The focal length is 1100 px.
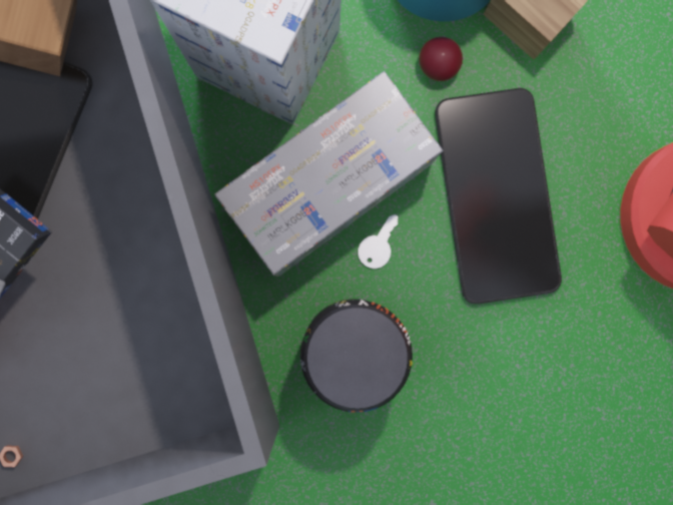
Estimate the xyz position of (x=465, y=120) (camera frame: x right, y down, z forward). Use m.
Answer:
(0.088, -0.090, 0.748)

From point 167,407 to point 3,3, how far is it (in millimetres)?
282

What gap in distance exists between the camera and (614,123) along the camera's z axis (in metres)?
0.757

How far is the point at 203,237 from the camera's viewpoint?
2.005ft

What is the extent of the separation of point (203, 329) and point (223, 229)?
0.069m

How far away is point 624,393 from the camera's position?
75.1 cm

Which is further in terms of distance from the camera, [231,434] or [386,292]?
[386,292]

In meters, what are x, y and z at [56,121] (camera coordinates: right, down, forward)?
(-0.188, -0.088, 0.742)

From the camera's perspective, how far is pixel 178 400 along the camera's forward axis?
745mm

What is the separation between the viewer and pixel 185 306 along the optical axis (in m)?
0.747

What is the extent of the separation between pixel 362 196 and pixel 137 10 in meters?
0.172

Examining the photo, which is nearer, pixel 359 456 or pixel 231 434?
pixel 231 434

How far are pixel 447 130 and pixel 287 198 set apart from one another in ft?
0.447

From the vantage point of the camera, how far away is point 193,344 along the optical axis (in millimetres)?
746

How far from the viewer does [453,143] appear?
0.747 meters

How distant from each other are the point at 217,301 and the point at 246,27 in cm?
14.3

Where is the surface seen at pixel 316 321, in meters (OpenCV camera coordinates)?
(-0.012, 0.042, 0.667)

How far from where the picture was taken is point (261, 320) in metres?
0.750

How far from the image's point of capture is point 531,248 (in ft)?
2.445

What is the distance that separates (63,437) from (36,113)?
21.8 cm
